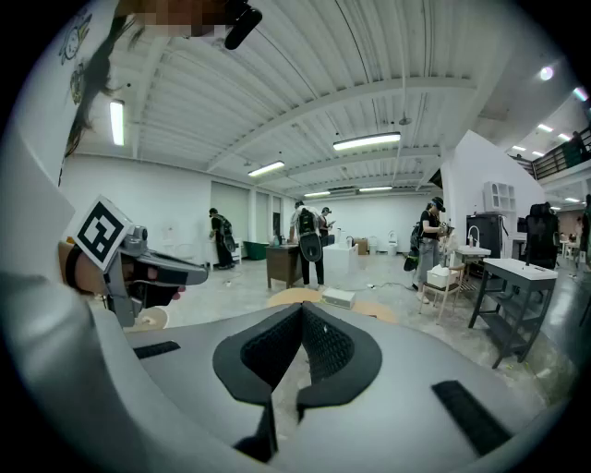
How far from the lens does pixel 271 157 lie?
3.242 meters

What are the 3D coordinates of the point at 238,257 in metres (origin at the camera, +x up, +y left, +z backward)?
(-0.690, 1.967, -4.056)

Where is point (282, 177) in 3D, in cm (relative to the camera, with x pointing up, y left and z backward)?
(182.9, 64.4, -423.5)

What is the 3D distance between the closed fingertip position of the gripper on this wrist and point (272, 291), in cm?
239.1

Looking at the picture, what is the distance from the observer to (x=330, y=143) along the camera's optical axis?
2654mm

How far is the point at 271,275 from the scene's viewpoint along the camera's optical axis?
2338mm

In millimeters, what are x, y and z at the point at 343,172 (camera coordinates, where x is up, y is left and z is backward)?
(2023, -1312, -4171)

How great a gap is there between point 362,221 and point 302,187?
2934 mm

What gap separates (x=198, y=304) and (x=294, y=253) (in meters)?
1.683

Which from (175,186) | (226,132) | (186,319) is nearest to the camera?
(186,319)

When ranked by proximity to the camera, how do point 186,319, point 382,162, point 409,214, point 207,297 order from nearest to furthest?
1. point 186,319
2. point 207,297
3. point 382,162
4. point 409,214

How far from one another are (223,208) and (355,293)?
4.333 m

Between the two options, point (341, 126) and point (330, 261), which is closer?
point (341, 126)

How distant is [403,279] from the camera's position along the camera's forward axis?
8.172ft

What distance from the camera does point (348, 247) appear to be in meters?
3.338

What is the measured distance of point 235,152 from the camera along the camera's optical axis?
8.308 ft

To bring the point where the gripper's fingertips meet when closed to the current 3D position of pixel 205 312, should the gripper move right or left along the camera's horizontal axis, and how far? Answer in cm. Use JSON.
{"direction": "left", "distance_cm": 124.3}

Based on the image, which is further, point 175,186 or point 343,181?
point 343,181

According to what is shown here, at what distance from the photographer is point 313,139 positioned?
8.338 feet

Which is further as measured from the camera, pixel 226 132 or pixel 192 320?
pixel 226 132

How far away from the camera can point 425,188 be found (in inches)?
159.58

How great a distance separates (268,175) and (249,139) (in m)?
2.301

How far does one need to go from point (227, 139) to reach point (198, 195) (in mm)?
1874

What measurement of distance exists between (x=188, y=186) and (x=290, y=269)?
350.7 cm

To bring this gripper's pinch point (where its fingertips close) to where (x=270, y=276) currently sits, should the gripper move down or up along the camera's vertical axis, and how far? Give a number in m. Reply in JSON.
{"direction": "down", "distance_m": 0.681}

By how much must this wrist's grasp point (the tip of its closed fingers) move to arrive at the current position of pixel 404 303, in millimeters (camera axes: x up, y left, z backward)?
(-926, -1459, -1504)

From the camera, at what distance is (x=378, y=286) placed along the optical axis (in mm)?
2286
